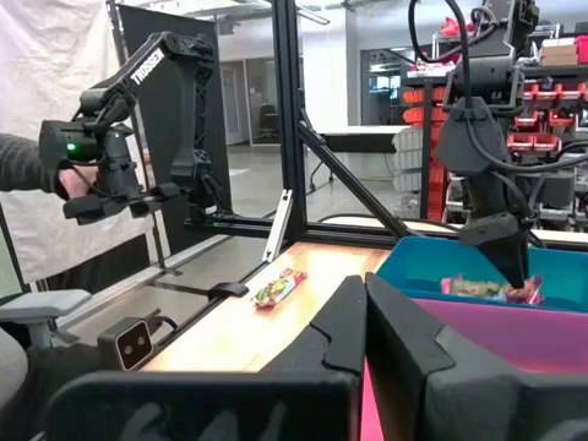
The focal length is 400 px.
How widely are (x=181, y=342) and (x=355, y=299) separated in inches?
17.59

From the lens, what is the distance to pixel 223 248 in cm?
308.9

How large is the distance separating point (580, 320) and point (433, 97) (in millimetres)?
2366

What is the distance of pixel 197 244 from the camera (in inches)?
120.93

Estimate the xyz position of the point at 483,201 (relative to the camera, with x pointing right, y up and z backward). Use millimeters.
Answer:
(203, 20, -410)

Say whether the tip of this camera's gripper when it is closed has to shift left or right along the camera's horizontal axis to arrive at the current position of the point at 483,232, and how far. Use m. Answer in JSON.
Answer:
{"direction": "right", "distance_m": 0.181}

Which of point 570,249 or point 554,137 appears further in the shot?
point 554,137

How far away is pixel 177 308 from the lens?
2.212 metres

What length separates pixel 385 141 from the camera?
3.672 m

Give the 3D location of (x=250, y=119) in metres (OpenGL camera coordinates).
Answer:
(-0.503, 1.191, -4.729)

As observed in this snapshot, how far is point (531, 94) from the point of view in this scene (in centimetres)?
187.3

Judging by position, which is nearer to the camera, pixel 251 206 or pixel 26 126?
pixel 26 126

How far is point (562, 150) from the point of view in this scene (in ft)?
5.899

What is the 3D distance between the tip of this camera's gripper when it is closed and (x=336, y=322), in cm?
3.6

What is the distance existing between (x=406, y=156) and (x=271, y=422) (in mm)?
2791

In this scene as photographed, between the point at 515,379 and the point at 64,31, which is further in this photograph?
the point at 64,31

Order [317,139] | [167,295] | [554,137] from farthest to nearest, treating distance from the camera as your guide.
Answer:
[167,295], [554,137], [317,139]

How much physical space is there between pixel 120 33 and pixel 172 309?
154.3 cm

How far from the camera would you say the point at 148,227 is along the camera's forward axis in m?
2.632

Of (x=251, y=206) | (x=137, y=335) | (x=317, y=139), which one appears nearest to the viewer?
(x=137, y=335)

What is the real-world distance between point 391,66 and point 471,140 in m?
4.275

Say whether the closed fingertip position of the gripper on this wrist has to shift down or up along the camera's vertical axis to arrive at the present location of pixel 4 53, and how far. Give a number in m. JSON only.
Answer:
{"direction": "up", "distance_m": 0.732}

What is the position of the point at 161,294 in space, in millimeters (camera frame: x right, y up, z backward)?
(-782, -439, -2405)

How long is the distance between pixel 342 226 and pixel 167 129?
7.097 ft

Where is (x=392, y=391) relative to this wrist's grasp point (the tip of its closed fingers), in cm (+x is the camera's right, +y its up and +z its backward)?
(0.0, -1.3, 3.6)

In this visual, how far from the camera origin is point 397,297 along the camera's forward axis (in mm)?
85

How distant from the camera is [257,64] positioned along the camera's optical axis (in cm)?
455.2
